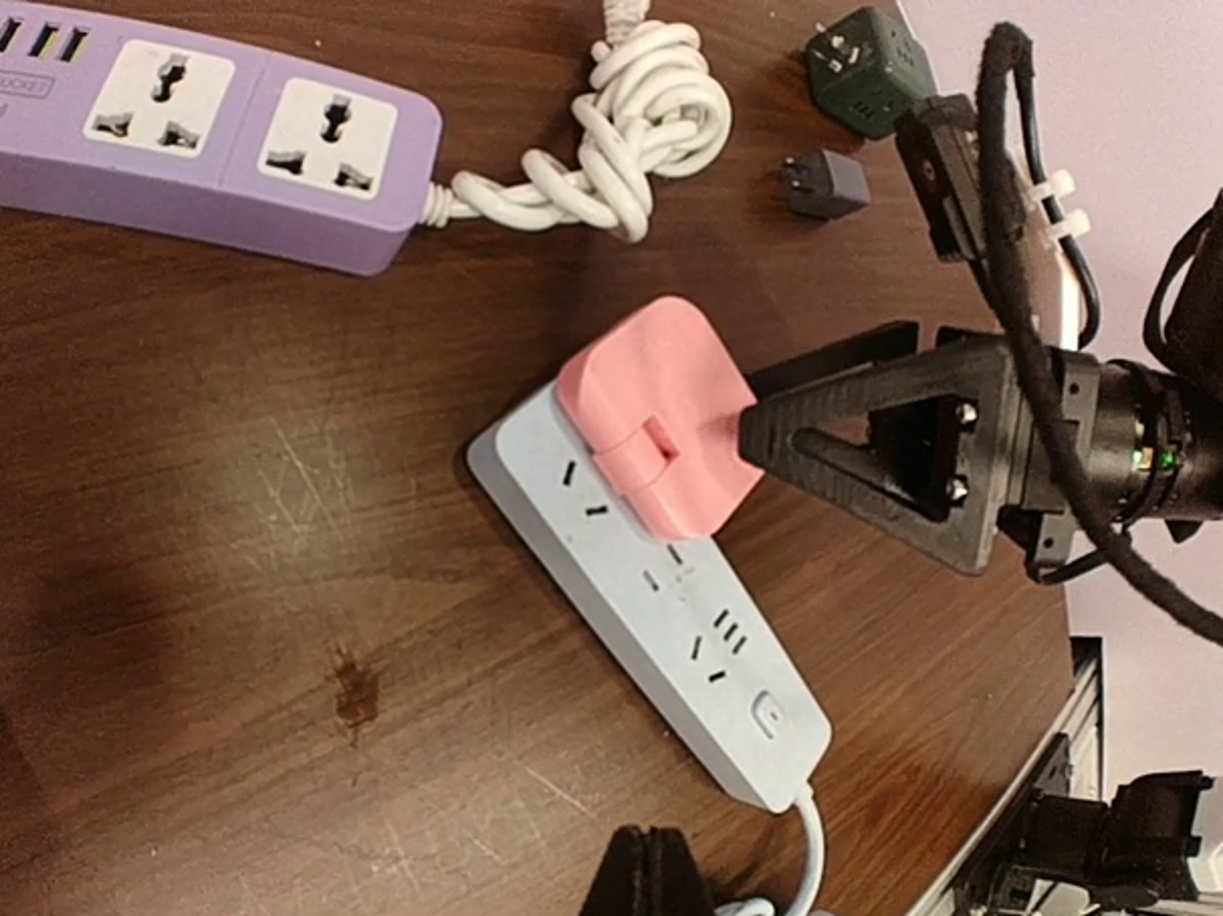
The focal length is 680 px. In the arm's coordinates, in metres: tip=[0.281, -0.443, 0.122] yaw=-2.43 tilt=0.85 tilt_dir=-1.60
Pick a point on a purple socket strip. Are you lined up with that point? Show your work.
Purple socket strip: at (124, 122)
Going straight down, the gripper lands at: (411, 733)
Gap right in the picture ≈ -0.106 m
Gap up in the picture ≈ 0.153 m
Picture right, in the arm's axes = (cos(yaw), sin(yaw)) = (cos(-2.43), sin(-2.43)) = (-0.757, -0.653)
Picture up, in the arm's axes = (-sin(yaw), cos(yaw)) = (0.653, -0.757)
Move = gap right · picture right + gap up · picture up = -0.106 · (-0.757, -0.653) + 0.153 · (0.653, -0.757) = (0.180, -0.047) m
Target = tip + move = (0.281, -0.443) + (0.180, -0.047) = (0.461, -0.490) m
Length of the move = √(0.180² + (-0.047)²) = 0.186 m
Lined up (within 0.02 m)? 0.186 ≥ 0.02, so no
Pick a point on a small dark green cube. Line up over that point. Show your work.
Small dark green cube: at (868, 69)
Going straight down, the gripper lands at: (411, 733)
Gap right in the picture ≈ 0.195 m
Gap up in the picture ≈ 0.320 m
Picture right, in the arm's axes = (cos(yaw), sin(yaw)) = (cos(-2.43), sin(-2.43)) = (-0.757, -0.653)
Picture up, in the arm's axes = (-sin(yaw), cos(yaw)) = (0.653, -0.757)
Move = gap right · picture right + gap up · picture up = 0.195 · (-0.757, -0.653) + 0.320 · (0.653, -0.757) = (0.061, -0.370) m
Target = tip + move = (0.281, -0.443) + (0.061, -0.370) = (0.342, -0.813) m
Length of the move = √(0.061² + (-0.370)²) = 0.375 m
Lined up to begin with (within 0.02 m)? 0.375 ≥ 0.02, so no
